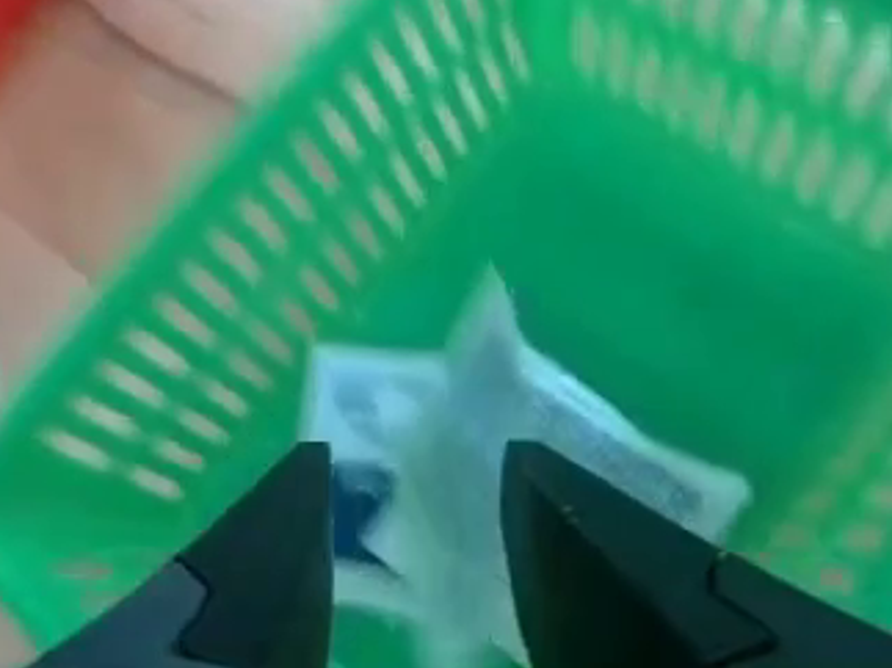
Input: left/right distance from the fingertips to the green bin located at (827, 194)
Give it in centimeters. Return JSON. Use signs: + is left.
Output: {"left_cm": -7.5}
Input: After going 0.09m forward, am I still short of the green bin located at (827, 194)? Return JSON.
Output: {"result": false}
